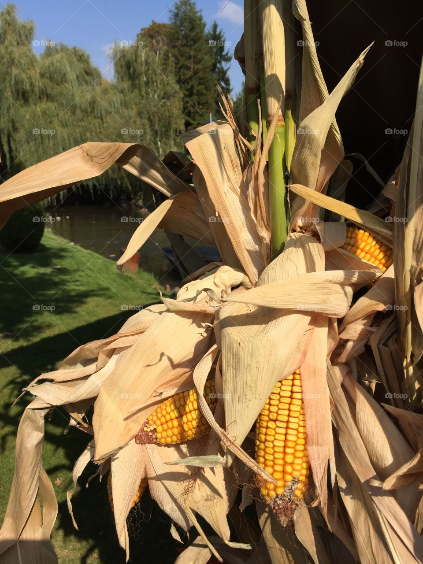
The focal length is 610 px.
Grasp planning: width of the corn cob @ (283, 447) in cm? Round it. 5 cm
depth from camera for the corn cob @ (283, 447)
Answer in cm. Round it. 55 cm
